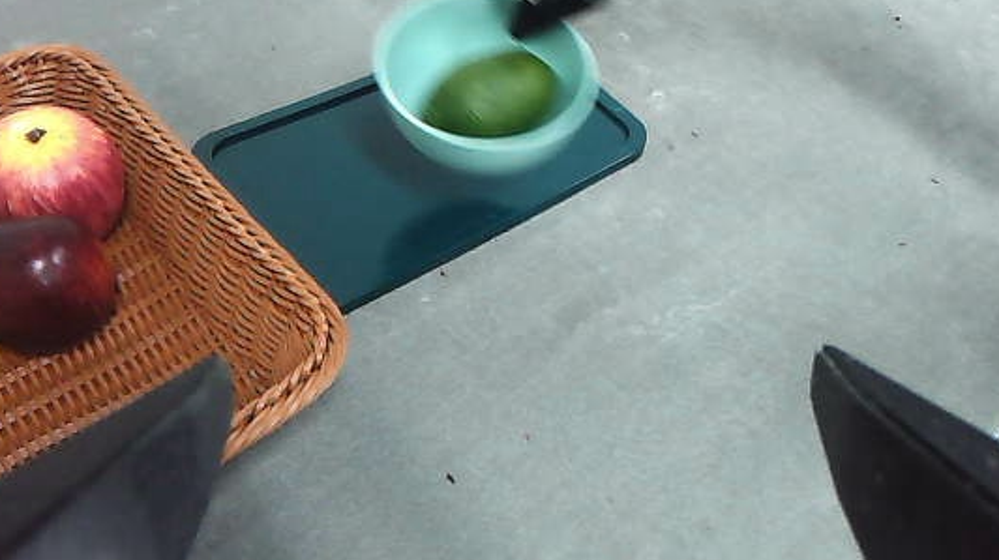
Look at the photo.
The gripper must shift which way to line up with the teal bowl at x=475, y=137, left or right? Going by the photo, left.
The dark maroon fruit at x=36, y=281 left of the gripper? Yes.
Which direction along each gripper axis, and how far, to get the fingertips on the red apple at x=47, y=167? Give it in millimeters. In the end effector's own frame, reaching the red apple at x=47, y=167 takes a move of 233 mm left, 73 mm down and 285 mm forward.
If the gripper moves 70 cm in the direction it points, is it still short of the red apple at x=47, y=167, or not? No.
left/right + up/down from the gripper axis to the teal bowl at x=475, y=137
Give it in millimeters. The sideways and vertical offset from the gripper's axis to the teal bowl at x=475, y=137 is 31 mm left and 84 mm down.
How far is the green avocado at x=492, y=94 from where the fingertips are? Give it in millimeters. About 390 mm.
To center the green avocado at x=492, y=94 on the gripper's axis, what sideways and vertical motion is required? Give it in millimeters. The alignment correction needed for the green avocado at x=492, y=94 in the gripper frame is 21 mm left and 63 mm down.
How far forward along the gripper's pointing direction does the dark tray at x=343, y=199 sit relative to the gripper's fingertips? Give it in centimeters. About 37.0 cm along the axis.
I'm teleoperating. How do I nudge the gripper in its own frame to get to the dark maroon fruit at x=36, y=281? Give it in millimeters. Shift 220 mm left, 110 mm down and 237 mm forward.
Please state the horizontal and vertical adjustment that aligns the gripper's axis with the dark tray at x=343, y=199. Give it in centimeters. The alignment correction needed for the dark tray at x=343, y=199 in the tool frame is 11.1 cm left and 12.5 cm down.
